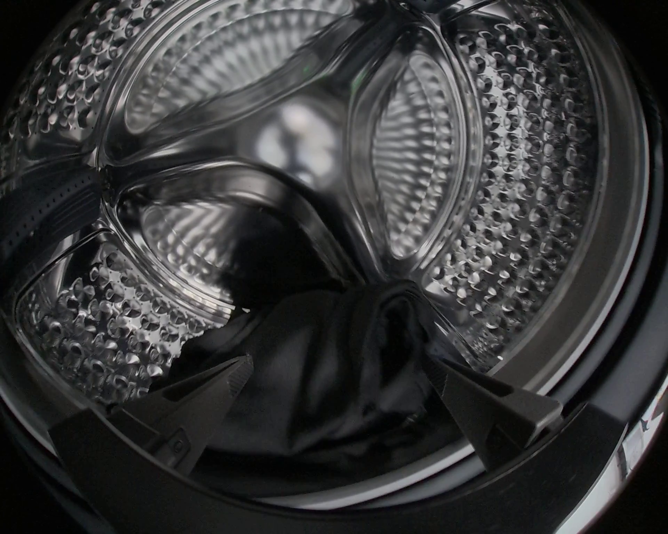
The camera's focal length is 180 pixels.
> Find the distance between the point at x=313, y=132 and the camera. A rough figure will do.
14 cm
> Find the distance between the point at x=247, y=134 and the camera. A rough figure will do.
13 cm
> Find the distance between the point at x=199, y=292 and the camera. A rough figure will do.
22 cm
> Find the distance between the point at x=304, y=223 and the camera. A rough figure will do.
19 cm
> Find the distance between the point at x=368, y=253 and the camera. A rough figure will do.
23 cm
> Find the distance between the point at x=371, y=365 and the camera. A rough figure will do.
10 cm
